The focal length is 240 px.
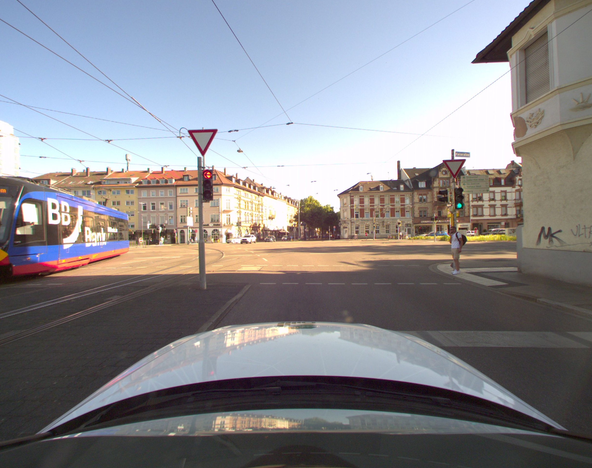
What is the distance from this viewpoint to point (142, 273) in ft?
30.1

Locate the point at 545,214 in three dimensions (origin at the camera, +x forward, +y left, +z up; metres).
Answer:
(6.97, -7.29, 0.55)

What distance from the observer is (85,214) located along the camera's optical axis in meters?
11.0

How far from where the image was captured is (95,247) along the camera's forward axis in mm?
11922

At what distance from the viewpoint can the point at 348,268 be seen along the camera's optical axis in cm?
973

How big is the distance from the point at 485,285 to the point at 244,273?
7413 mm

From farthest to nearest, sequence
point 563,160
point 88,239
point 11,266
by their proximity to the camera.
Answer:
point 88,239, point 11,266, point 563,160

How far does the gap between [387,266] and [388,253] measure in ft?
21.2

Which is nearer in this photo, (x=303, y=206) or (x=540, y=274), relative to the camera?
(x=540, y=274)

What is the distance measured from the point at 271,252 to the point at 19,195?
517 inches

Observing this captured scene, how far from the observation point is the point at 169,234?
57917 millimetres

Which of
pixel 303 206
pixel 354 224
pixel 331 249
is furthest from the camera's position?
pixel 303 206

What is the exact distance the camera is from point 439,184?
56.9m

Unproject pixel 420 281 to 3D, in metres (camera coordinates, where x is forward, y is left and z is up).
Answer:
(7.34, -3.86, -1.45)

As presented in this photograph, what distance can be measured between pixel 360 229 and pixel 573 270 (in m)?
52.1

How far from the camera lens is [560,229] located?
21.6ft

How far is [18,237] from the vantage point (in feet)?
23.8

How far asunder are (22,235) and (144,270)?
147 inches

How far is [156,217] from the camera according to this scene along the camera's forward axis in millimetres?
57883

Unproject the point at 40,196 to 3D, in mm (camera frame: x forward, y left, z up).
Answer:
(7857, 8677, 1243)

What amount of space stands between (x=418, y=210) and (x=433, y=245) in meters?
38.3

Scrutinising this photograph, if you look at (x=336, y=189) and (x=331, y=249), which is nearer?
(x=331, y=249)
